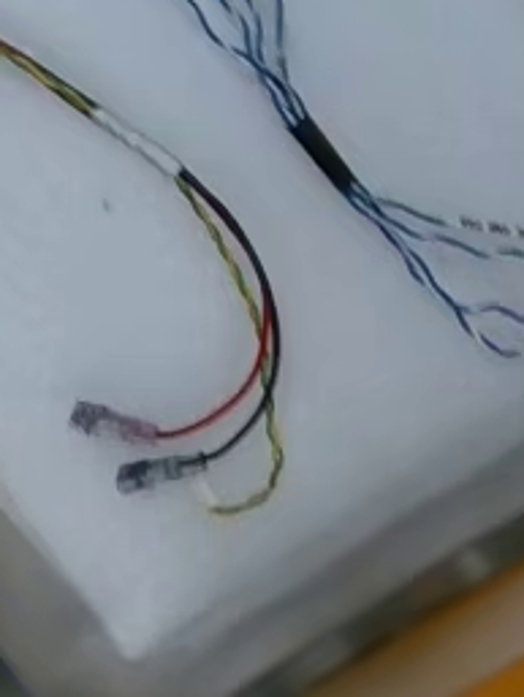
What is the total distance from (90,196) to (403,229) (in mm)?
74

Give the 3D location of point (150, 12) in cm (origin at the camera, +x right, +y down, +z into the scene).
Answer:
(-2.6, -7.8, 24.6)

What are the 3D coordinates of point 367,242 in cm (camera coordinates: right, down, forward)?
(2.4, -2.5, 25.2)

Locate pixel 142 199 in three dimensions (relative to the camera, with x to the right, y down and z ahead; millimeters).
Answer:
(-29, -36, 255)

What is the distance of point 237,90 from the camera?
9.77 inches

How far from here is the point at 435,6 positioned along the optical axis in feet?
0.79

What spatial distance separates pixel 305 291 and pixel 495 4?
0.08 m

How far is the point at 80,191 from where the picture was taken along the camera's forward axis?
25.6cm

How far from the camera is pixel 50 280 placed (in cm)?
26.1

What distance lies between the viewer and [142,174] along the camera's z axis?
25.4 centimetres

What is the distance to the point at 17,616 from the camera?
0.27m

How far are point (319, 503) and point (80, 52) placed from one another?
0.402ft

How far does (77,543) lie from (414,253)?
11.2 cm

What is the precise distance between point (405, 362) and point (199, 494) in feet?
0.20

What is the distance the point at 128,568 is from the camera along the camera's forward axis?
0.27m

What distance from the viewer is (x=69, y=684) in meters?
0.27

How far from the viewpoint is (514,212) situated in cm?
24.9

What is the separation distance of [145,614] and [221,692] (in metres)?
0.03
